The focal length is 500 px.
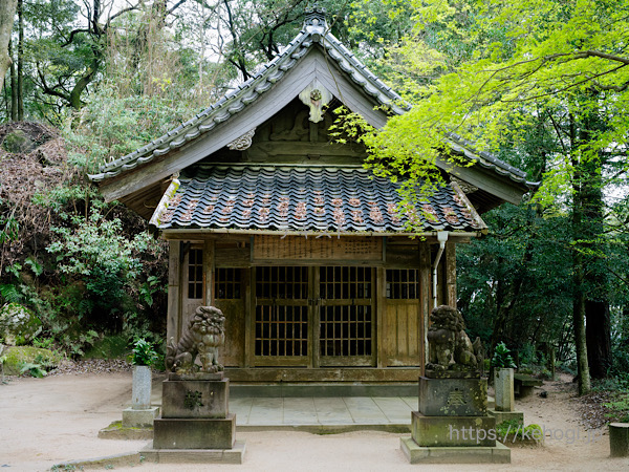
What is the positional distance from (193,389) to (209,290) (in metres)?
2.13

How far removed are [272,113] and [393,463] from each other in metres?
5.76

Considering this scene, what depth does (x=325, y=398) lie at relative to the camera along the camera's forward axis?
29.6 ft

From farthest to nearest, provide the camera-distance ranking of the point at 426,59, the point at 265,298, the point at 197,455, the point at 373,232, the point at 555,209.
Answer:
the point at 426,59, the point at 555,209, the point at 265,298, the point at 373,232, the point at 197,455

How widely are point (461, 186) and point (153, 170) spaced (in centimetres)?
533

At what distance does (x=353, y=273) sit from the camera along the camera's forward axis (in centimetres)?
972

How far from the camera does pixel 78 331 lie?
47.9ft

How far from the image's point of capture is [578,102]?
9.95 m

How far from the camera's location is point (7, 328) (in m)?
13.0

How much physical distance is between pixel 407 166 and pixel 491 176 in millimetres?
1505

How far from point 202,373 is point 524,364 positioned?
11.8m

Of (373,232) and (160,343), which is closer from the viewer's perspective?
(373,232)

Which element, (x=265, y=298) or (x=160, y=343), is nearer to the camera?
(x=265, y=298)

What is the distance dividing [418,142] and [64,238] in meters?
11.9

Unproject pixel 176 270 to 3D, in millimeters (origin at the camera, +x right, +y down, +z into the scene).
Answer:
(-2508, 620, 9148)

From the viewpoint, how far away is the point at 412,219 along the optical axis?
7570 millimetres

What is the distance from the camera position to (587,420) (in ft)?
30.8

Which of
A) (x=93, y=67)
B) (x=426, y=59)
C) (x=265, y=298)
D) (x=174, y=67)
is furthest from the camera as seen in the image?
(x=93, y=67)

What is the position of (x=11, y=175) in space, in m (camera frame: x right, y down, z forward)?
(-9.20, -1.83, 15.23)

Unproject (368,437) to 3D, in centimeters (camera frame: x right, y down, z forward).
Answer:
(76, 285, 709)

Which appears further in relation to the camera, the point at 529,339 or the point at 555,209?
the point at 529,339

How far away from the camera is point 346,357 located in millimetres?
9469

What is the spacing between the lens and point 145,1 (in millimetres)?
18766
